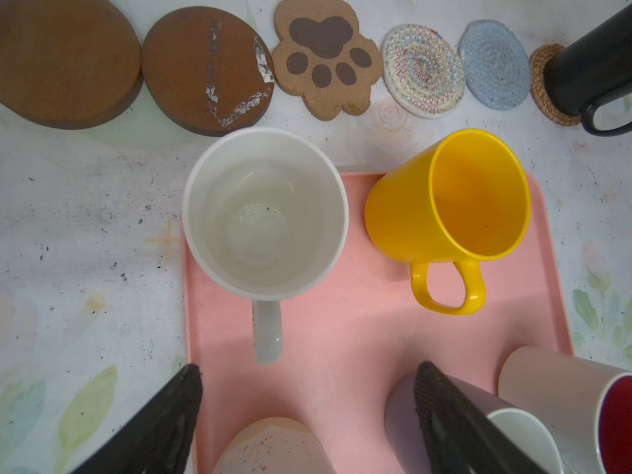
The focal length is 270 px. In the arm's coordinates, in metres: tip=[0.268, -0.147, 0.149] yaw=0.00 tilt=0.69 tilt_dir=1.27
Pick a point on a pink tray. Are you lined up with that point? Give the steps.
Pink tray: pixel (360, 333)
Going straight down, the gripper lands at: (286, 351)
Error right in the picture ~ 0.083 m
Error up in the picture ~ -0.010 m, after correcting for the viewing angle (in raw pixels, the point is above the landing spot)
Picture right, in the arm's axes = (cos(yaw), sin(yaw)) = (cos(0.00), sin(0.00)) = (1.000, 0.000)
Picture up, in the arm's axes = (-sin(yaw), cos(yaw)) = (0.000, 1.000)
Move = error right * picture right + error up * picture up = 0.083 * (1.000, 0.000) + (-0.010) * (0.000, 1.000) = (0.083, -0.010) m
Goal = tip + move = (0.268, -0.147) + (0.083, -0.010) = (0.351, -0.157) m
Distance to move = sqrt(0.083**2 + (-0.010)**2) = 0.084 m
Lined up (within 0.02 m)? 0.084 >= 0.02, so no
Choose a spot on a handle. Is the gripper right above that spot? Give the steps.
Handle: pixel (468, 269)
Going straight down, the gripper lands at: (286, 351)
Error right in the picture ~ 0.124 m
Error up in the picture ~ 0.040 m
Picture right, in the arm's axes = (cos(yaw), sin(yaw)) = (cos(0.00), sin(0.00)) = (1.000, 0.000)
Picture up, in the arm's axes = (-sin(yaw), cos(yaw)) = (0.000, 1.000)
Move = error right * picture right + error up * picture up = 0.124 * (1.000, 0.000) + 0.040 * (0.000, 1.000) = (0.124, 0.040) m
Goal = tip + move = (0.268, -0.147) + (0.124, 0.040) = (0.392, -0.107) m
Distance to move = sqrt(0.124**2 + 0.040**2) = 0.130 m
Lined up (within 0.02 m)? 0.130 >= 0.02, so no
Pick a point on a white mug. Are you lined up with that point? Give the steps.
White mug: pixel (265, 203)
Going straight down, the gripper lands at: (286, 351)
Error right in the picture ~ -0.006 m
Error up in the picture ~ 0.095 m
Picture right, in the arm's axes = (cos(yaw), sin(yaw)) = (cos(0.00), sin(0.00)) = (1.000, 0.000)
Picture up, in the arm's axes = (-sin(yaw), cos(yaw)) = (0.000, 1.000)
Move = error right * picture right + error up * picture up = -0.006 * (1.000, 0.000) + 0.095 * (0.000, 1.000) = (-0.006, 0.095) m
Goal = tip + move = (0.268, -0.147) + (-0.006, 0.095) = (0.262, -0.052) m
Distance to move = sqrt((-0.006)**2 + 0.095**2) = 0.095 m
Lined up (within 0.02 m)? 0.095 >= 0.02, so no
